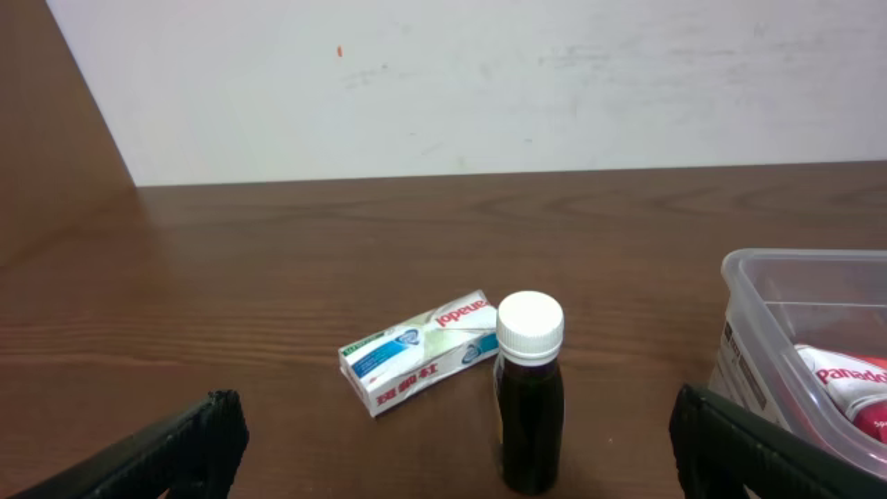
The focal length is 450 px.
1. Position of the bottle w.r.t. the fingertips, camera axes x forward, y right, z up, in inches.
(4.1, 1.5, -1.0)
